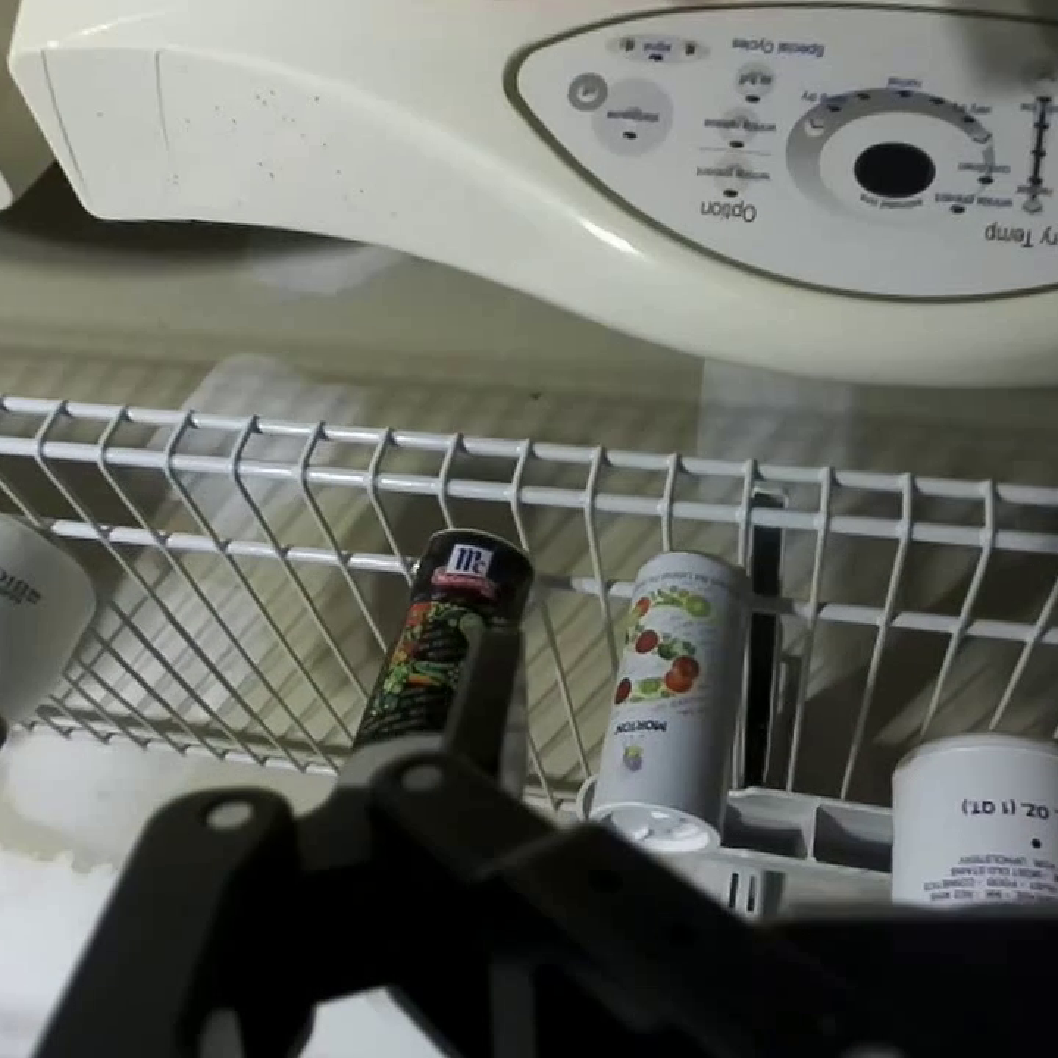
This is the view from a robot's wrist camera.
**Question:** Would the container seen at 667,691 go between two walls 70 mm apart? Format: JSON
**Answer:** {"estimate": true}

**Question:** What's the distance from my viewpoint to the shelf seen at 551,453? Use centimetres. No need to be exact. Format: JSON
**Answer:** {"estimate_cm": 37}

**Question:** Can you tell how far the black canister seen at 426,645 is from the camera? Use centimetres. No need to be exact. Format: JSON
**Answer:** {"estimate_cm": 34}

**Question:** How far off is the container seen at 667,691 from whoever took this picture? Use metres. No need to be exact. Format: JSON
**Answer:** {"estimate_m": 0.33}

